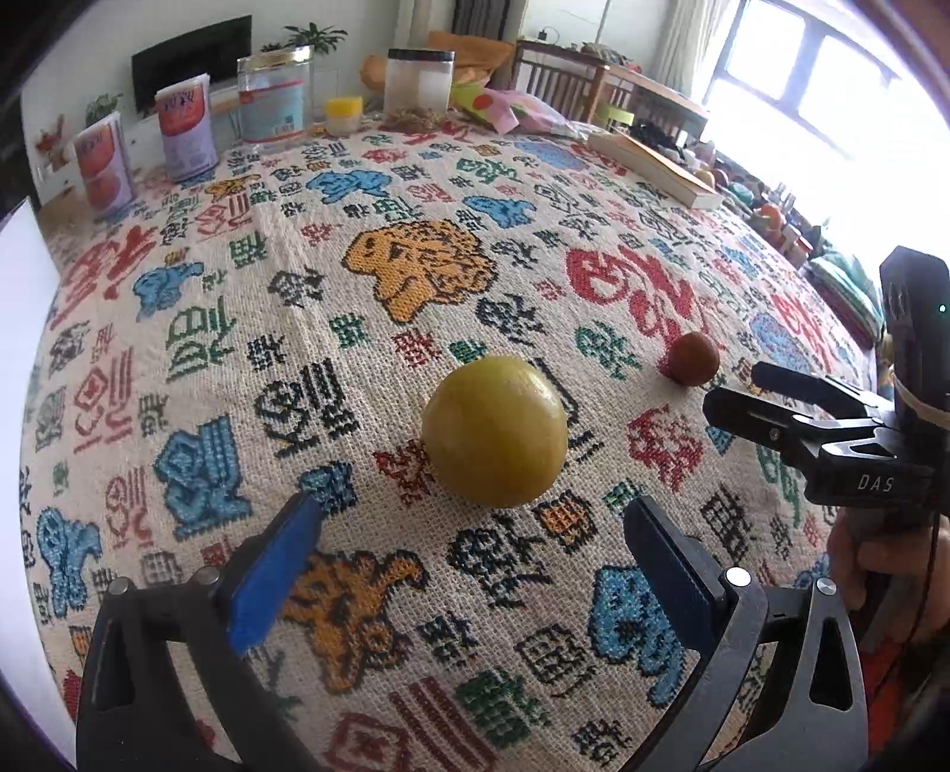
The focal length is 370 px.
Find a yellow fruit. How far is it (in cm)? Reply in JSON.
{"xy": [494, 431], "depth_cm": 10.9}
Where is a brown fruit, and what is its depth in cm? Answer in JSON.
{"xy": [693, 360], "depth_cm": 17.7}
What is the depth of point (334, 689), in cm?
8.8
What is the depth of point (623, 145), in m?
0.434
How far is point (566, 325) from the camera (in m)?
0.202
